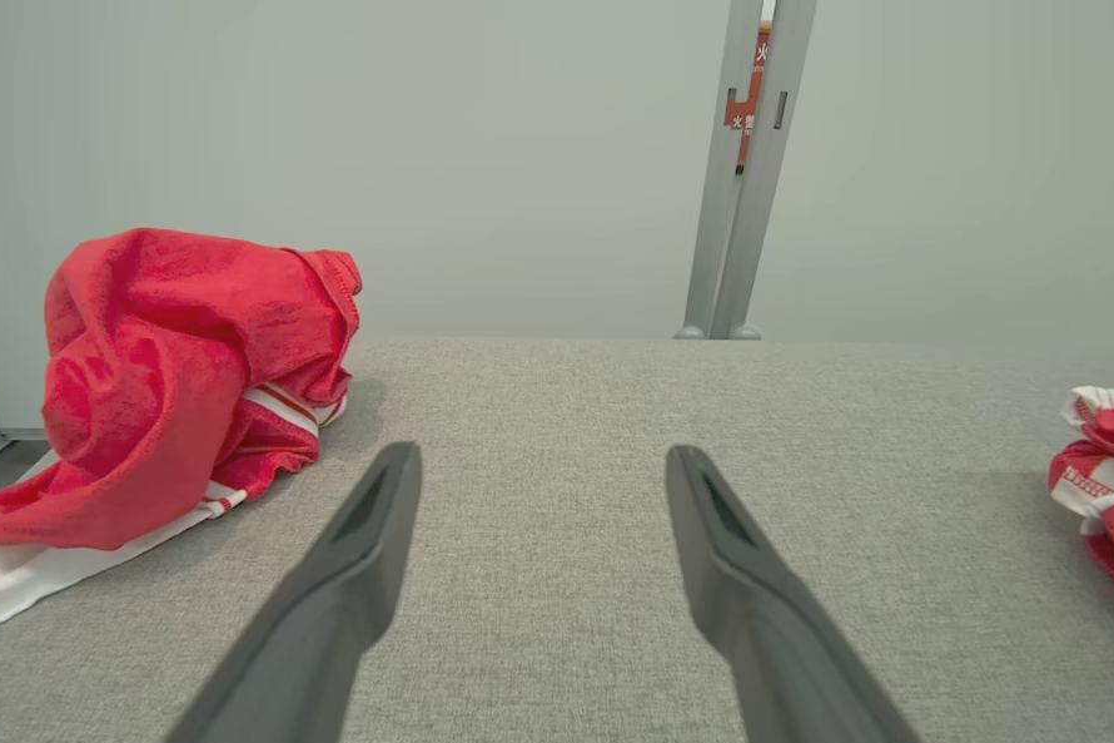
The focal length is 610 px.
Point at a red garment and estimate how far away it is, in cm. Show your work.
Pixel: (193, 317)
Endpoints: (145, 533), (183, 233)
Size in the image = sqrt((183 - 145)^2 + (533 - 233)^2) = 302 px
Physical size ≈ 13.2 cm
Distance = focal length * physical size / size in the image = 610 * 13.2 / 302 = 26.7 cm
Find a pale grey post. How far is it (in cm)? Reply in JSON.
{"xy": [755, 179], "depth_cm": 65.5}
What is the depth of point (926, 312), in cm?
72.9
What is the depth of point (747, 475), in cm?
30.1
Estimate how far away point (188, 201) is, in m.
0.67
